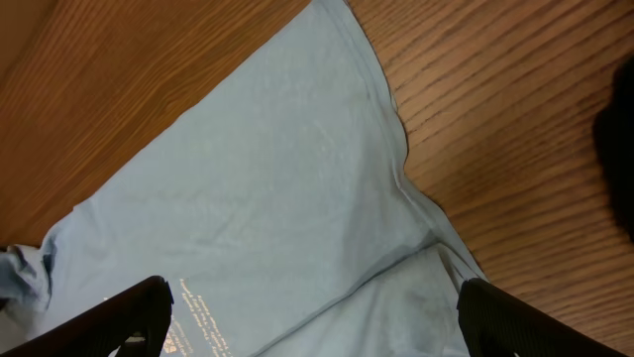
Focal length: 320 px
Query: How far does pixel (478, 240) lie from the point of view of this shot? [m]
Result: Around 0.222 metres
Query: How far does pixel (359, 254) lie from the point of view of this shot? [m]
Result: Around 0.254 metres
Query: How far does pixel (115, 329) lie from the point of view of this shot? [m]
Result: Around 0.070 metres
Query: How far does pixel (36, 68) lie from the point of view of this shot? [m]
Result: Around 0.368 metres
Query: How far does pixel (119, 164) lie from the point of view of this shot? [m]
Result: Around 0.337 metres
